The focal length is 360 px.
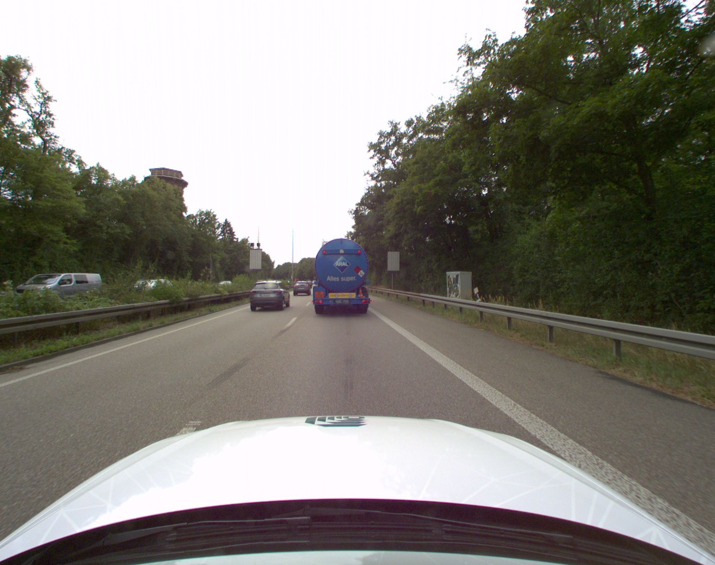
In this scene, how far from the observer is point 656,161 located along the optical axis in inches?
396

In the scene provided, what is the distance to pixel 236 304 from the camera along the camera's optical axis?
914 inches

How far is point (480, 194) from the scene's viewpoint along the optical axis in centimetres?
2127

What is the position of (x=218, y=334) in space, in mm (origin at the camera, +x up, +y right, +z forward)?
(-1499, -4079, 10304)

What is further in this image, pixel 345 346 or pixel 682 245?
pixel 682 245

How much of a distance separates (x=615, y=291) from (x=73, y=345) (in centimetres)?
1487

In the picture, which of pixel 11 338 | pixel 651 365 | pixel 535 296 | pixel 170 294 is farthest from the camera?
pixel 535 296

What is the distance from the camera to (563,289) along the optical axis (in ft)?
44.4

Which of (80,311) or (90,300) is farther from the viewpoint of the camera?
(90,300)

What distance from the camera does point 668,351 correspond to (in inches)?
262

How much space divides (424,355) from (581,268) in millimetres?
8548

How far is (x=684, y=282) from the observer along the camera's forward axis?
355 inches

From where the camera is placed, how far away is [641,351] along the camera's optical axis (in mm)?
7255

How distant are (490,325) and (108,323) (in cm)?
1189

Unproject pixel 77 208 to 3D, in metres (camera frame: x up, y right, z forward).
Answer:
(5.75, -22.29, 27.09)

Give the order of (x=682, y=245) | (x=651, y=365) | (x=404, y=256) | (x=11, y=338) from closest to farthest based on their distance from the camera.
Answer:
(x=651, y=365), (x=11, y=338), (x=682, y=245), (x=404, y=256)

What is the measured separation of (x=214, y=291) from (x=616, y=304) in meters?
18.6

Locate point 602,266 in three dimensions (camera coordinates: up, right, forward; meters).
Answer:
(0.48, 7.45, 11.79)

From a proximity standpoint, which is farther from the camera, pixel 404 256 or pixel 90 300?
pixel 404 256

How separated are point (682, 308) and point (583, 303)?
10.4ft

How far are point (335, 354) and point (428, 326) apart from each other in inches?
213

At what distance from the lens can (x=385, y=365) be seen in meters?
6.41

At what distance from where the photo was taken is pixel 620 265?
1100 cm
